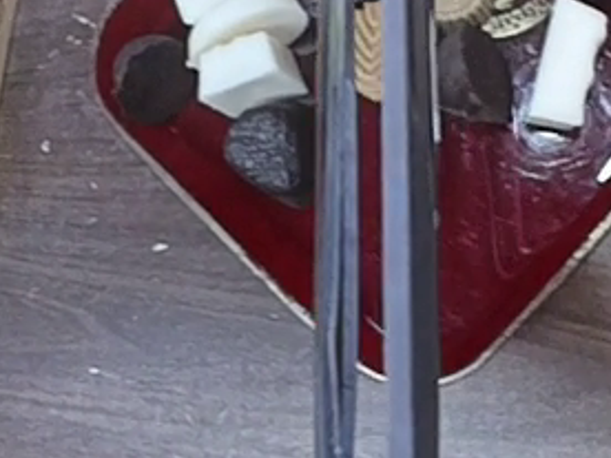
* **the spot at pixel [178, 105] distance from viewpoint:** 249 millimeters
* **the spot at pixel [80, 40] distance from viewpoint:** 271 millimeters
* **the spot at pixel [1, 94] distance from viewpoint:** 285 millimeters
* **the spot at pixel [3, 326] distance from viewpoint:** 285 millimeters
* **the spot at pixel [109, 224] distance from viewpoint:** 267 millimeters
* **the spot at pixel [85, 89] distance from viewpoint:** 271 millimeters
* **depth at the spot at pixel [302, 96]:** 235 millimeters
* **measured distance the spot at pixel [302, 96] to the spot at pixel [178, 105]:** 44 millimeters
